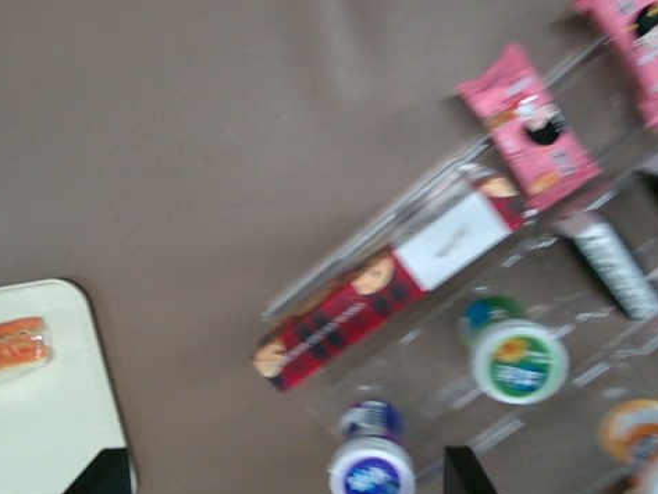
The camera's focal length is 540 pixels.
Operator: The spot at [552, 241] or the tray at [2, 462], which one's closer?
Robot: The spot at [552, 241] is closest.
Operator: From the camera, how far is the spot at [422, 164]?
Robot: It's 19.6 in away.
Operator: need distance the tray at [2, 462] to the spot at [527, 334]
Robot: About 23.2 in apart.
